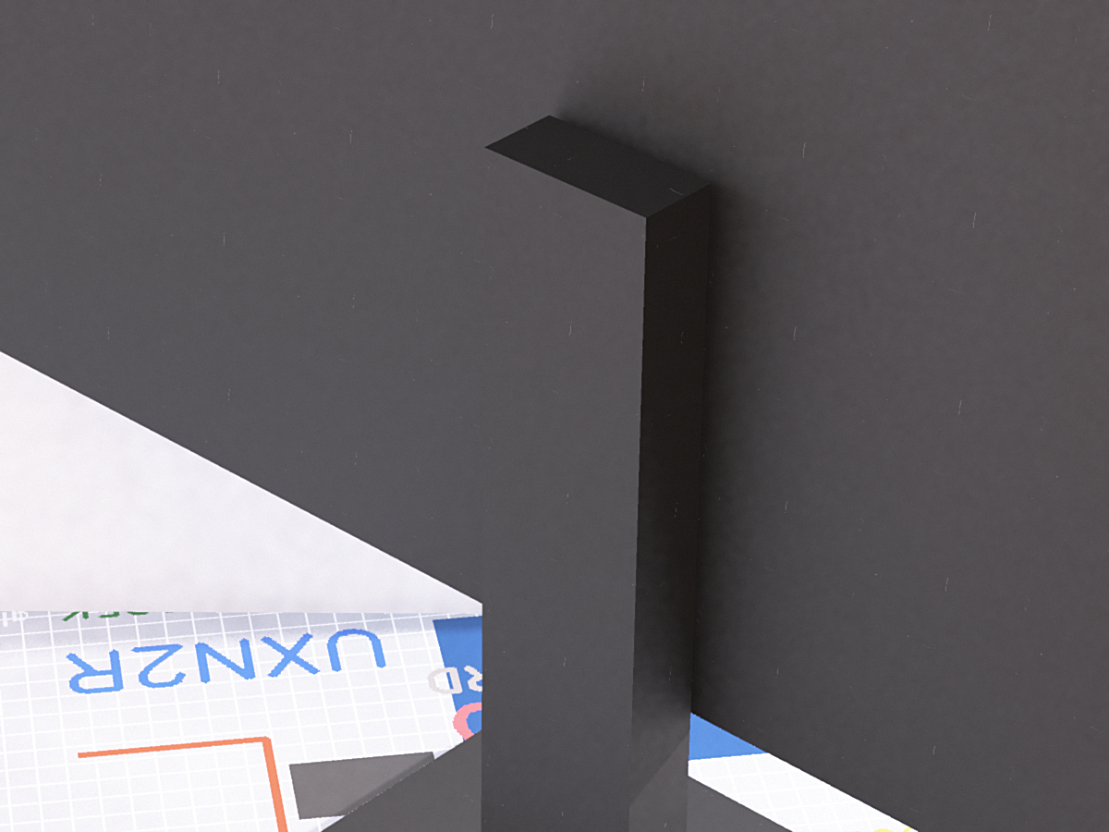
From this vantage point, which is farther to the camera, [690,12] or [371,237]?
[371,237]

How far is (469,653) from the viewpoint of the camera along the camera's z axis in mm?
1342

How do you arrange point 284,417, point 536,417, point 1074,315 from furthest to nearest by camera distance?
point 284,417 > point 536,417 > point 1074,315

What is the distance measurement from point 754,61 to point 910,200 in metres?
0.054

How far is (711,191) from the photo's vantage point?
3.395 feet

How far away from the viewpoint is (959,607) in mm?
1032

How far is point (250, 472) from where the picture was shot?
121.5 cm

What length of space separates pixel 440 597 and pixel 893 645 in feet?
1.081

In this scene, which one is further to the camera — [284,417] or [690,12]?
[284,417]

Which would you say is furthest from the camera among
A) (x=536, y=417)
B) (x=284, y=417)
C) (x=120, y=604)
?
(x=120, y=604)

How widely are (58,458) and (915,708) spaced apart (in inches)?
14.87

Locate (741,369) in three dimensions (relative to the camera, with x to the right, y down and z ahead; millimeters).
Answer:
(48, -12, 1053)

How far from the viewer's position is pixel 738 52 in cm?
100.9

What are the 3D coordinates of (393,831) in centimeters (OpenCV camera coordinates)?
(-4.9, 12.7, 124.3)

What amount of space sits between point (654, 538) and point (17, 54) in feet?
0.896

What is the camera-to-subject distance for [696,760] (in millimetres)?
1293

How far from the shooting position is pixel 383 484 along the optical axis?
1.174 metres

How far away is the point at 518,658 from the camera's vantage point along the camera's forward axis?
1.119 metres

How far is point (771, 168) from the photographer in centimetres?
101.7

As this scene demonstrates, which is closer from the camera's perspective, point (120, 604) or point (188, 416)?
point (188, 416)

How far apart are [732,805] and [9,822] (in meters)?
0.224

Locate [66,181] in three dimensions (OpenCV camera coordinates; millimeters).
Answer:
(-147, -70, 1222)

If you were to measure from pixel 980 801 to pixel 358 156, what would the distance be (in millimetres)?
248
